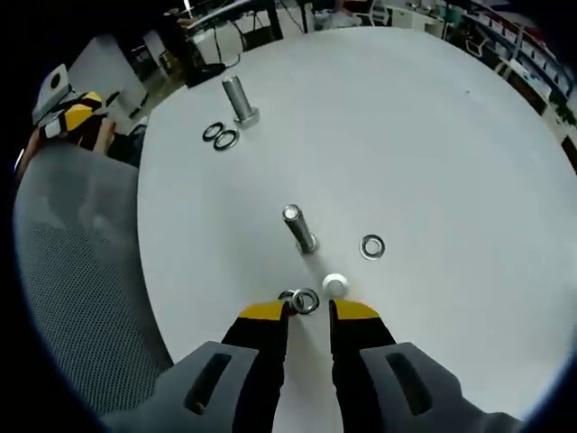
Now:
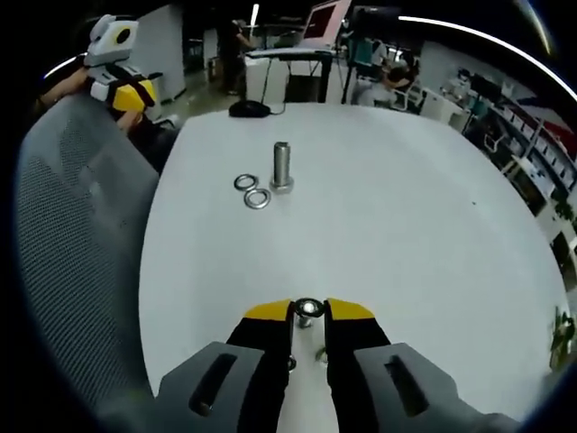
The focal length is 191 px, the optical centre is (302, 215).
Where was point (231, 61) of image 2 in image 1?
[181, 48]
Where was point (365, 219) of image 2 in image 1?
[346, 119]
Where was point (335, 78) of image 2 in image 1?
[288, 22]
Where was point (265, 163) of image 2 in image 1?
[229, 108]
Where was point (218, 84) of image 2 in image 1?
[178, 73]
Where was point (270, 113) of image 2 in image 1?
[225, 67]
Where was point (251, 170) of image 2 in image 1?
[215, 120]
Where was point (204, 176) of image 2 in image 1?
[175, 146]
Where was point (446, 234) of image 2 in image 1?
[446, 120]
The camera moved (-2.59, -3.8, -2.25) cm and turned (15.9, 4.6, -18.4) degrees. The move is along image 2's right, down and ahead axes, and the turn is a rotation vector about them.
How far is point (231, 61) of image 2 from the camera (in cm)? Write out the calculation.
Same point in image 1: (181, 48)
Lens distortion: too large to triangulate
Depth by eye ~ 241.5 cm
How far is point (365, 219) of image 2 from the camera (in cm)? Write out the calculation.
Same point in image 1: (346, 119)
Lens distortion: too large to triangulate
Depth by eye ~ 23.6 cm
